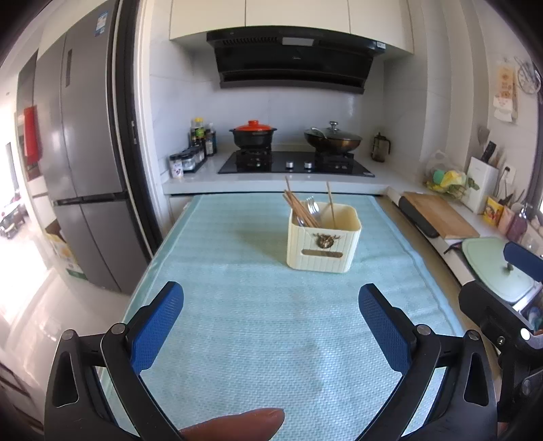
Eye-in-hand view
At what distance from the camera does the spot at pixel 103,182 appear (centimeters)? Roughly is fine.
I'd estimate 75 centimeters.
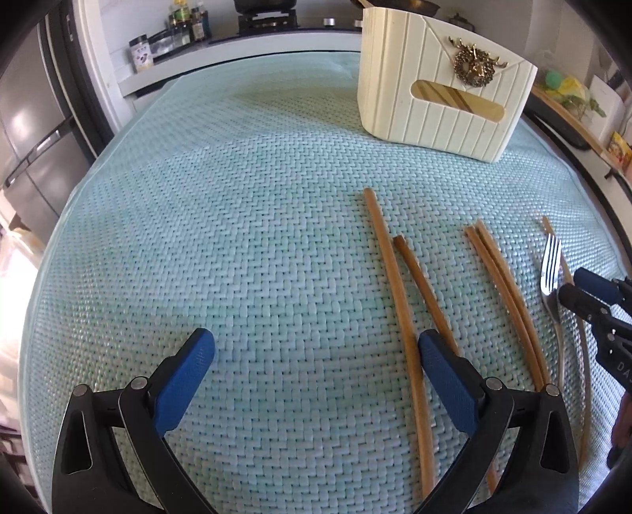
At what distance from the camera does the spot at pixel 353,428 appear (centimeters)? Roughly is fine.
I'd estimate 9 centimeters.
